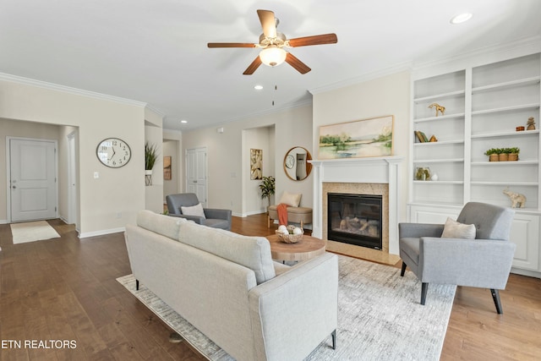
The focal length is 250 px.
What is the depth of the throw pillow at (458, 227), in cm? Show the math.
Opposite edges: (443, 227), (476, 236)
Actual size: about 31.7 cm
Size in pixels = sqrt((476 - 443)^2 + (236 - 227)^2) = 34 px
Depth = focal length * actual size / size in pixels = 250 * 31.7 / 34 = 233.1 cm
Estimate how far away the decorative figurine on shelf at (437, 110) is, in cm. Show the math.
Opposite edges: (427, 107), (445, 107)
Actual size: about 24.9 cm
Size in pixels = 445 - 427 = 18 px
Depth = focal length * actual size / size in pixels = 250 * 24.9 / 18 = 345.8 cm
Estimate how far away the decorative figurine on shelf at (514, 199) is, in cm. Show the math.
Opposite edges: (503, 192), (526, 201)
Actual size: about 29.5 cm
Size in pixels = sqrt((526 - 503)^2 + (201 - 192)^2) = 25 px
Depth = focal length * actual size / size in pixels = 250 * 29.5 / 25 = 295.0 cm
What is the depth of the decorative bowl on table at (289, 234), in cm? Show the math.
Opposite edges: (275, 232), (303, 233)
Actual size: about 29.7 cm
Size in pixels = sqrt((303 - 275)^2 + (233 - 232)^2) = 28 px
Depth = focal length * actual size / size in pixels = 250 * 29.7 / 28 = 265.2 cm
